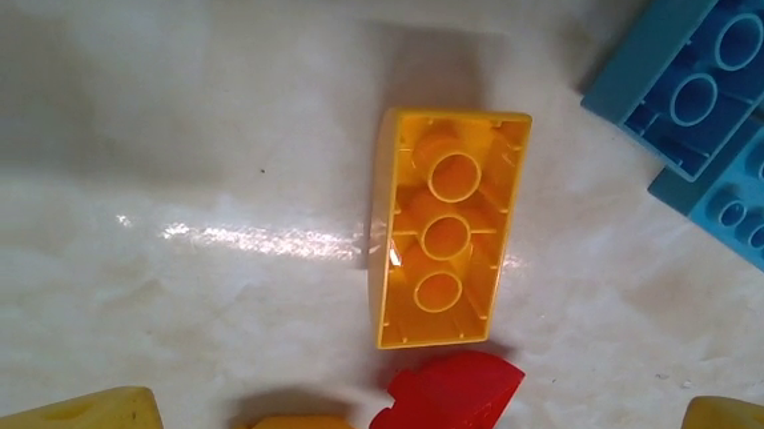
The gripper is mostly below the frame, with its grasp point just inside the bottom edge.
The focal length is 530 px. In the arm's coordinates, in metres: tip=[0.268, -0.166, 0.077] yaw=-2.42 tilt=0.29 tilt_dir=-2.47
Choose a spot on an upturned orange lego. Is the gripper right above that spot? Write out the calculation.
Upturned orange lego: at (439, 231)
Where the gripper would land: (366, 273)
Offset right in the picture ≈ 0.018 m
Offset up in the picture ≈ 0.013 m
Picture right, in the arm's axes = (cos(yaw), sin(yaw)) = (cos(-2.42), sin(-2.42)) = (-0.751, -0.661)
Picture up, in the arm's axes = (-sin(yaw), cos(yaw)) = (0.661, -0.751)
Move = offset right * picture right + offset up * picture up = 0.018 * (-0.751, -0.661) + 0.013 * (0.661, -0.751) = (-0.005, -0.022) m
Goal = tip + move = (0.268, -0.166) + (-0.005, -0.022) = (0.263, -0.188) m
Distance to move = sqrt((-0.005)^2 + (-0.022)^2) = 0.023 m
Lined up (within 0.02 m)? 0.023 >= 0.02, so no
